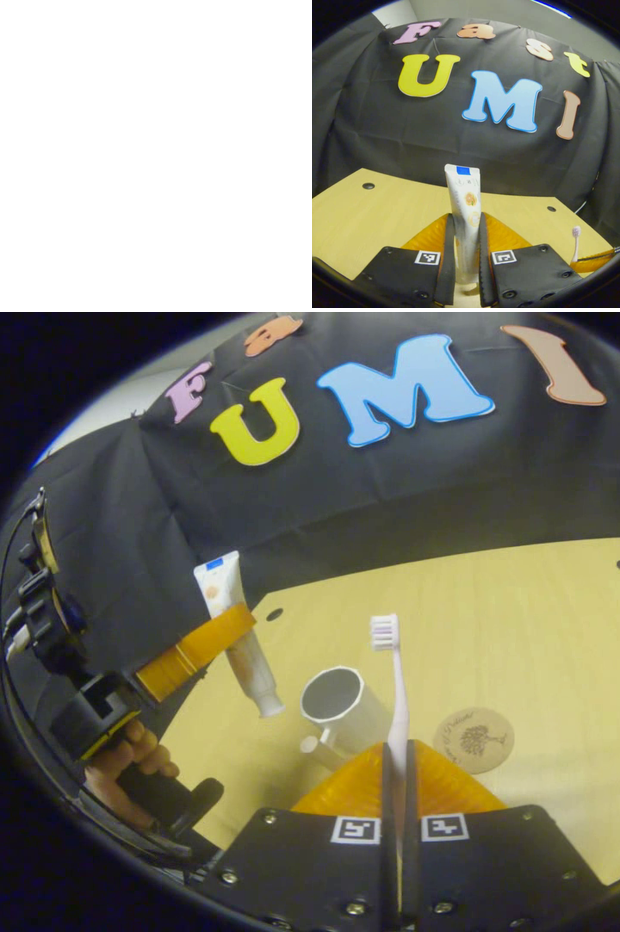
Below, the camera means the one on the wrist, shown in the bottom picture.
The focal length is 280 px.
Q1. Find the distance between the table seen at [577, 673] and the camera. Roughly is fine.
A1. Approximately 21 cm

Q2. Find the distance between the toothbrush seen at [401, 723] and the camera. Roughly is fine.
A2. Approximately 14 cm

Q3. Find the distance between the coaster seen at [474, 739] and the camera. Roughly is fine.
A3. Approximately 24 cm

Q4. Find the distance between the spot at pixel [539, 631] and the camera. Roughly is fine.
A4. Approximately 30 cm

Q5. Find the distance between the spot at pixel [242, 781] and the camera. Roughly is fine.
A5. Approximately 37 cm

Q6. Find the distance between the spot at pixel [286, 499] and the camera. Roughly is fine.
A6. Approximately 77 cm

